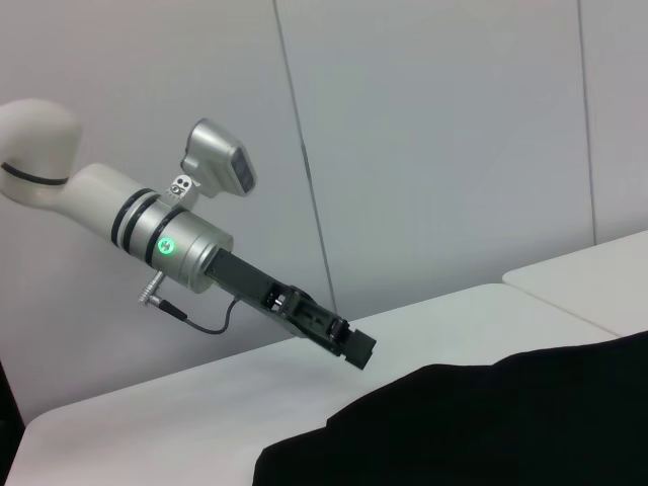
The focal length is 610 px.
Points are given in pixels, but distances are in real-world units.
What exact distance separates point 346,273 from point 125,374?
309 mm

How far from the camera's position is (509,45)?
789 mm

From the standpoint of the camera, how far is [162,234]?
1.577 ft

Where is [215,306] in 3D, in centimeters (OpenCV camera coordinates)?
(-14.8, 7.8, 79.0)

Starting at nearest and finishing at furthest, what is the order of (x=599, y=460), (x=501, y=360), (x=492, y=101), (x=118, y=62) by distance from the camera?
1. (x=599, y=460)
2. (x=501, y=360)
3. (x=118, y=62)
4. (x=492, y=101)

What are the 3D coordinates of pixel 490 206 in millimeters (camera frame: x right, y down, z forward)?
(220, -54, 841)

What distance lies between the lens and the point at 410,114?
786 mm

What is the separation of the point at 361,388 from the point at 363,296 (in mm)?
245

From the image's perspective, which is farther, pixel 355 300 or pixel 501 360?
pixel 355 300

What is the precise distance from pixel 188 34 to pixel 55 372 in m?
0.436

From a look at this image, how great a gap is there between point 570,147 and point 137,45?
0.571 m

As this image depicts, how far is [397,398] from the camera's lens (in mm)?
552

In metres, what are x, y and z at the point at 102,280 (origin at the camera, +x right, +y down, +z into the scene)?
(-0.274, 0.043, 0.744)

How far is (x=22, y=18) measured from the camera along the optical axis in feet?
2.189

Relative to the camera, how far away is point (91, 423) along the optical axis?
65.1 centimetres

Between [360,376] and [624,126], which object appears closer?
[360,376]

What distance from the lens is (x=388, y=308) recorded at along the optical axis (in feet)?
2.772

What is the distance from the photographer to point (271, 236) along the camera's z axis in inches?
31.03

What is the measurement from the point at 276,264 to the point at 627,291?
41.7 cm

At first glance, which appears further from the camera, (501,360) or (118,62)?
(118,62)

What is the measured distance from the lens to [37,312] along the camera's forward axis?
73.6 cm

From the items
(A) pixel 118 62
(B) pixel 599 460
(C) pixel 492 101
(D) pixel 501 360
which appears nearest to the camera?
(B) pixel 599 460

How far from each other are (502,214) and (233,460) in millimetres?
505
